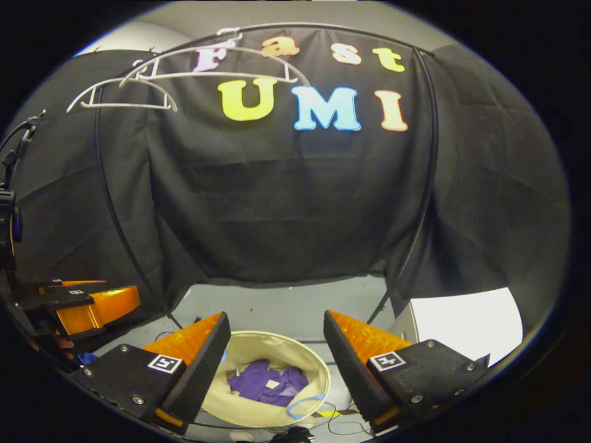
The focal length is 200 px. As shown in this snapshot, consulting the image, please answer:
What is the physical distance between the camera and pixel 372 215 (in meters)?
1.050

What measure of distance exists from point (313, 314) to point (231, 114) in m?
1.278

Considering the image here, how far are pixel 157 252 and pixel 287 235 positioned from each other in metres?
0.795

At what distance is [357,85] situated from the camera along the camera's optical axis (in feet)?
2.484

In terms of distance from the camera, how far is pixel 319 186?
96.3 cm

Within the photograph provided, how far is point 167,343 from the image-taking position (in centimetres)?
7.7

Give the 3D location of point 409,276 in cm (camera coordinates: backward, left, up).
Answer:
(-99.6, -68.9, -36.3)

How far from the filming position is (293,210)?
100.6 centimetres

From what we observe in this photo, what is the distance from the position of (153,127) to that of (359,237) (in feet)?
4.618

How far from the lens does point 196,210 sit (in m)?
0.962

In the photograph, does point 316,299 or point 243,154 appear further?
point 316,299

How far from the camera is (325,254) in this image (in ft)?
3.761

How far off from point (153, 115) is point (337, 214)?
1.238 metres

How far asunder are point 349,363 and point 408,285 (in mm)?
1190

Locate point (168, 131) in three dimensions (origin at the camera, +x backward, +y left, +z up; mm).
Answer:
(-790, 661, 562)

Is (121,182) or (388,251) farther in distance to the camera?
(388,251)

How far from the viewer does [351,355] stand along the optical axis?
0.079m

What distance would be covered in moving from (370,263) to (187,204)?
119.0cm

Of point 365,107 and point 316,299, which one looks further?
point 316,299

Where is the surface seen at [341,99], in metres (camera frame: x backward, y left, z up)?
(-0.793, -0.248, 0.689)

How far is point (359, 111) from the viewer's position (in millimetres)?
815
